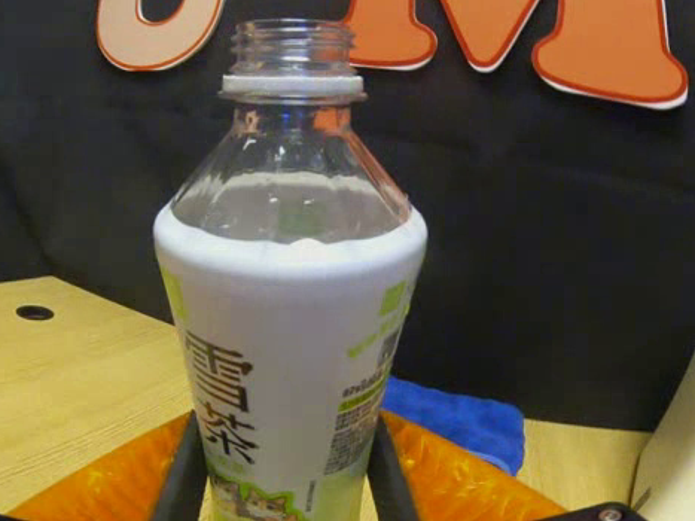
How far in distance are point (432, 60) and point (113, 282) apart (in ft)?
1.714

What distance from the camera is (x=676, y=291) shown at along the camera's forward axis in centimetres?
36.7

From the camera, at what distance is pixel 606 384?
1.370ft

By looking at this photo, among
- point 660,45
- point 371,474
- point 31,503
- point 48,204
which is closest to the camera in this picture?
point 31,503

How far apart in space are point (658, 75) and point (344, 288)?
410 millimetres

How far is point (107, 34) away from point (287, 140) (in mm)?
644

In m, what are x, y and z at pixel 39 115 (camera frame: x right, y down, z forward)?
(-0.477, -0.251, 0.608)

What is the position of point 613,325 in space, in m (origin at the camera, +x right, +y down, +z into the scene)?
(0.251, 0.074, 0.399)

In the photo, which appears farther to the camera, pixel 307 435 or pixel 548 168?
pixel 548 168

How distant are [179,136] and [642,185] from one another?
1.624 ft

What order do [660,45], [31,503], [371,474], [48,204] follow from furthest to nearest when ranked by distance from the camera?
[48,204]
[660,45]
[371,474]
[31,503]

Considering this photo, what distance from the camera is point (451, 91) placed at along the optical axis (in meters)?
0.400

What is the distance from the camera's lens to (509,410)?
1.428 feet

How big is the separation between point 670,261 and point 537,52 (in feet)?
0.783

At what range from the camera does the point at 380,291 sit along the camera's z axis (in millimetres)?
79

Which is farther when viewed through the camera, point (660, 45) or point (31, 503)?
point (660, 45)

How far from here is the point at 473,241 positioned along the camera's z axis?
1.408 feet

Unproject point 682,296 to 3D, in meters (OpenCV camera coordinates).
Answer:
(0.312, 0.047, 0.366)

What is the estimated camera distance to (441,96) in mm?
405

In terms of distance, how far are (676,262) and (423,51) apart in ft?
1.044

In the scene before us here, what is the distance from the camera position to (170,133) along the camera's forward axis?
529mm

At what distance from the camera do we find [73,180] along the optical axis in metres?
0.607
